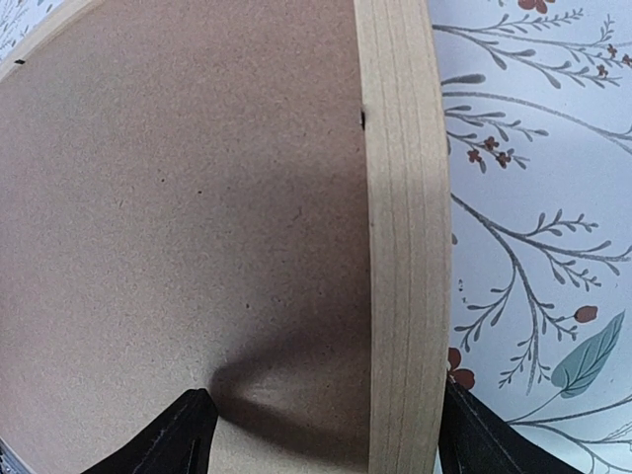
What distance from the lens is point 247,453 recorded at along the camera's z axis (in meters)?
0.100

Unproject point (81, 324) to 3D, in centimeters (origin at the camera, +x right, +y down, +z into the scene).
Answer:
(-9.8, 3.7, 11.3)

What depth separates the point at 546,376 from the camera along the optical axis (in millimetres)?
84

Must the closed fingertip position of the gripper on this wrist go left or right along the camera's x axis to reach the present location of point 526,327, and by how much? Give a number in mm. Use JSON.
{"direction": "right", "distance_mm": 61}

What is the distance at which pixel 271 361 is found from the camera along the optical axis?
0.096 m

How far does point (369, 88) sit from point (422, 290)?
0.175 ft

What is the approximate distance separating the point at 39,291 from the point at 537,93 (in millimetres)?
211

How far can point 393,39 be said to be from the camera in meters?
0.078

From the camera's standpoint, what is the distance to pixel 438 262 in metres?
0.078

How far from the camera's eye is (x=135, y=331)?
0.348ft

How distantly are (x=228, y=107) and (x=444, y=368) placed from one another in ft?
0.316

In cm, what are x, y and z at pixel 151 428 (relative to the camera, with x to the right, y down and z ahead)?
(-4.1, 4.7, 6.7)

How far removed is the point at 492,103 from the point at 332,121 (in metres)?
0.048

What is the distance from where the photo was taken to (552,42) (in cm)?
7.5

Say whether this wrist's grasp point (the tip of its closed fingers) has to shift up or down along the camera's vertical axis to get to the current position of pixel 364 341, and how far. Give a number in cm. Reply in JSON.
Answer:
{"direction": "up", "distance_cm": 2.3}

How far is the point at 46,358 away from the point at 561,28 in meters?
0.252

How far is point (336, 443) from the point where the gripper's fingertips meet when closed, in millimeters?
15

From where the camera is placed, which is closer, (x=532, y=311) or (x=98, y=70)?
(x=532, y=311)

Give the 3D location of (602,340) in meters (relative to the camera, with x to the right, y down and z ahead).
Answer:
(0.091, 0.033, 0.077)

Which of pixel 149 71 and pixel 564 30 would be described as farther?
pixel 149 71

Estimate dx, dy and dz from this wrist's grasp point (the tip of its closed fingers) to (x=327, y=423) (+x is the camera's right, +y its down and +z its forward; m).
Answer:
(0.002, 0.006, 0.000)

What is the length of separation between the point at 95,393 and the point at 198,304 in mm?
78

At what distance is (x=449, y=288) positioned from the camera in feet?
0.256

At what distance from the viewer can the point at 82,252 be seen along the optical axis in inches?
4.34
